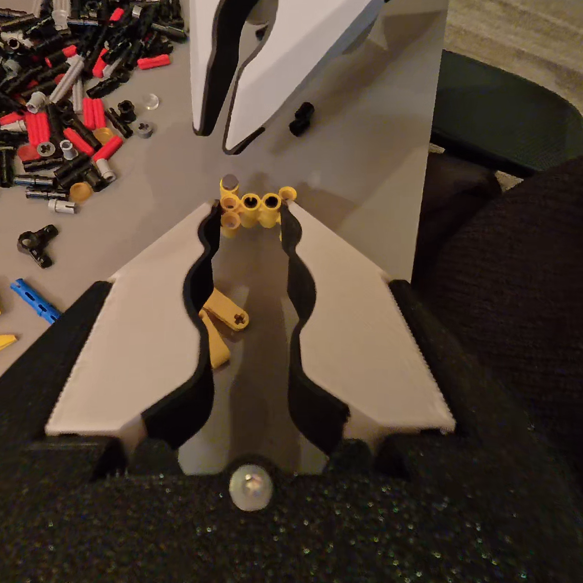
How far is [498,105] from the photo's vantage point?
32.0 cm

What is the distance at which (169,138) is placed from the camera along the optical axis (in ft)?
0.560

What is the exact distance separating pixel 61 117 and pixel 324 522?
184mm

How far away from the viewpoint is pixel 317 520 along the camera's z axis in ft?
0.176

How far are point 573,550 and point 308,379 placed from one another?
0.133 feet

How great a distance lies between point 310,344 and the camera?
81 mm

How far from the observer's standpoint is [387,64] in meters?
0.219

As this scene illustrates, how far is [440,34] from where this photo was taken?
0.778ft

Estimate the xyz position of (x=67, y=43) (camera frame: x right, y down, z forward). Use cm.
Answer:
(-11.1, -12.3, 16.3)

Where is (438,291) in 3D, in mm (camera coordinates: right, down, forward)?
(72, -3, 204)

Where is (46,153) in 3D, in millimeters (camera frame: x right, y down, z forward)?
(-108, -61, 150)

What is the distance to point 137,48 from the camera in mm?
171

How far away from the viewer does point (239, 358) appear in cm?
15.8

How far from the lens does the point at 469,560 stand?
0.053 meters
